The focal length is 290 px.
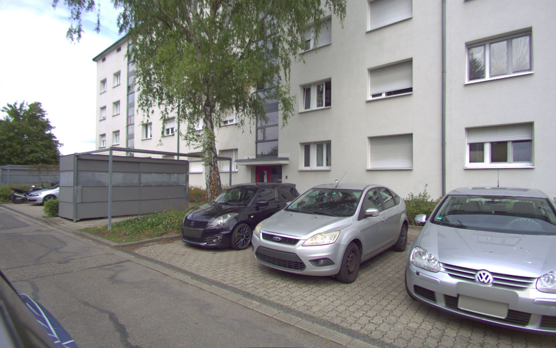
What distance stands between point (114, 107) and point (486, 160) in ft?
99.2

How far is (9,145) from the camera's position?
74.7 ft

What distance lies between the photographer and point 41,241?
23.4 feet

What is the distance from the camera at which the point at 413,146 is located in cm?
1091

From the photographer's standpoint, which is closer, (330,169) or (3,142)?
(330,169)

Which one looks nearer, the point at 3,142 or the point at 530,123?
the point at 530,123

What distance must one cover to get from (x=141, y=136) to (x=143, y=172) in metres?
14.4

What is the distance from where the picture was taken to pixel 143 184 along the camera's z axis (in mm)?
11657

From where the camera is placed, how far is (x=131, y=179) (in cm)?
1138

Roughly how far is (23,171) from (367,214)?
83.8 ft

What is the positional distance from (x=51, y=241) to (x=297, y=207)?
6.25m

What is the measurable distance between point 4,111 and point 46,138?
385 cm

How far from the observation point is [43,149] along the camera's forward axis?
964 inches

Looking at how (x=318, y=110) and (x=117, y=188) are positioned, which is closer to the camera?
(x=117, y=188)

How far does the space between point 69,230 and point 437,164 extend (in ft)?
39.8

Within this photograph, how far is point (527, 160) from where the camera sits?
29.1 ft

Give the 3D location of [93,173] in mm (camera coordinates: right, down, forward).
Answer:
(-6429, 25, 10331)

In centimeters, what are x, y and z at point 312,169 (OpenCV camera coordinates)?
(185, -16, 1374)

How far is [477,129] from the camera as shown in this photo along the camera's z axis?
9626 mm

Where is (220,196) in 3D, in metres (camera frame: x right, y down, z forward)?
(-1.42, 0.61, 7.74)

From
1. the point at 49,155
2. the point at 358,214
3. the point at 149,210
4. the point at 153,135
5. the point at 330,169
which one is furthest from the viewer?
the point at 49,155

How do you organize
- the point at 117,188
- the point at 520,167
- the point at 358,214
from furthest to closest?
the point at 117,188 > the point at 520,167 > the point at 358,214

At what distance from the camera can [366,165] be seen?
1180cm
